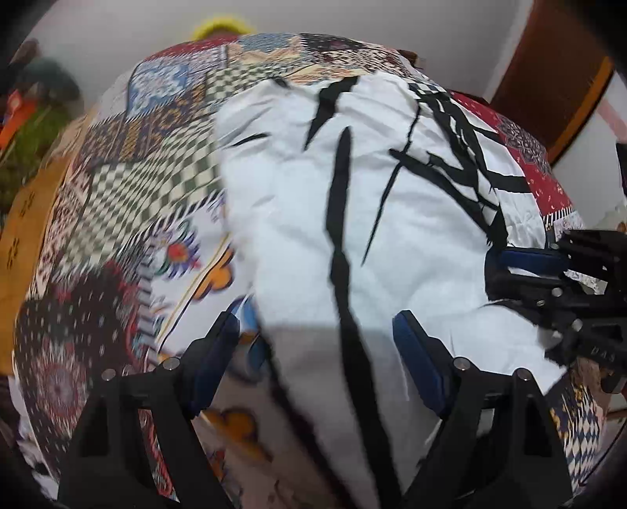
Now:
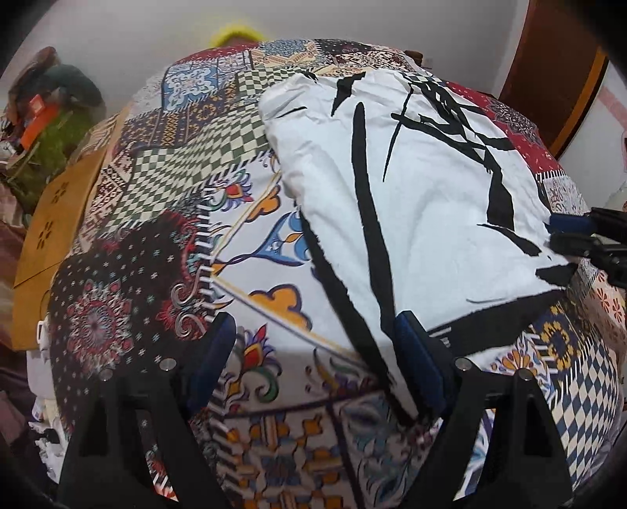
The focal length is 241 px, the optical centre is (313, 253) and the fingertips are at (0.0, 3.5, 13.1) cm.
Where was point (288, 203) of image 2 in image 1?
[243, 278]
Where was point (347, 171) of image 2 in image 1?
[317, 242]
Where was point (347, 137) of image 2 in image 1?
[322, 185]
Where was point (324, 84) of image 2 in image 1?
[300, 97]
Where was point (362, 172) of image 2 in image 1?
[338, 245]
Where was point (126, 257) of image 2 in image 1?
[76, 313]
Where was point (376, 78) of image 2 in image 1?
[371, 88]
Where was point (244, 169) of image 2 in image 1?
[192, 218]
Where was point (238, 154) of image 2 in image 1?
[189, 188]
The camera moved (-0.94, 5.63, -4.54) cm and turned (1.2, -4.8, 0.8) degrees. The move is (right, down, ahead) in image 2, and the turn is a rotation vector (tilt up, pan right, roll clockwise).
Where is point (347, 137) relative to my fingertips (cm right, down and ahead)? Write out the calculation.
In image 1: (322, 185)
Lens distortion: too large to triangulate
Depth by eye ≈ 16.7 cm
Right of the camera ≈ 2.5 cm
Down from the camera ≈ -8.8 cm
From the fingertips = (right, down, depth) - fingertips = (2.5, -8.8, 16.7) - (0.0, 3.5, 13.1) = (2.5, -12.3, 3.6) cm
Between the fingers? no
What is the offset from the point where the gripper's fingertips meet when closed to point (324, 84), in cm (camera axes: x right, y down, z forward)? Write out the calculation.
In image 1: (300, 97)
Lens distortion: too large to triangulate
Depth by eye ≈ 18.6 cm
Right of the camera ≈ 1.0 cm
Down from the camera ≈ -15.9 cm
From the fingertips = (right, down, depth) - fingertips = (1.0, -15.9, 18.6) - (0.0, 3.5, 13.1) = (1.0, -19.4, 5.5) cm
Between the fingers? no
